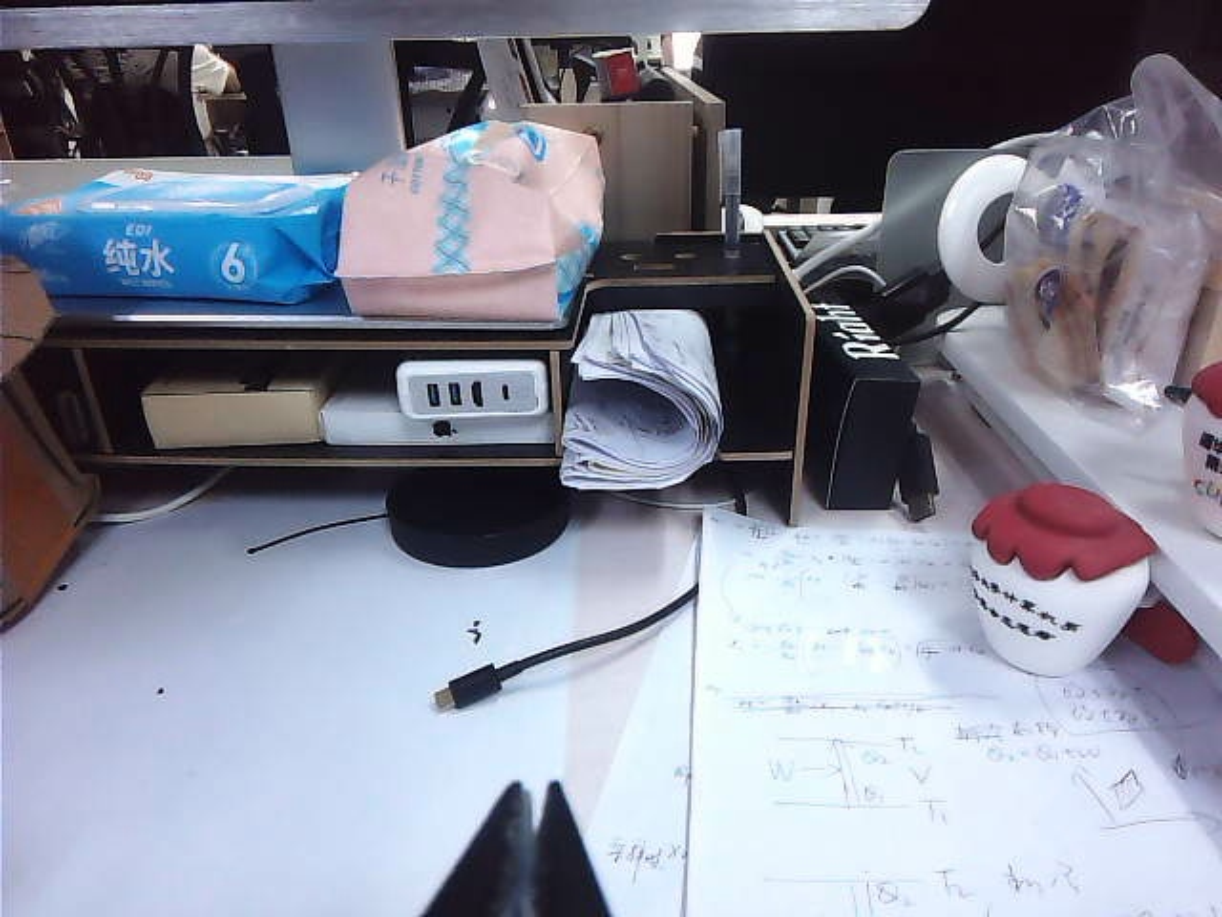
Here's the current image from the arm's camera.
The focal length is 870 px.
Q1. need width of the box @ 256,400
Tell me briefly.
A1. Around 45mm, I'd say.

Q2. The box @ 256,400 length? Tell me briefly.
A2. Best guess, 95mm.

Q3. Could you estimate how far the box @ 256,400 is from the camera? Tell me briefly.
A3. Roughly 467mm.

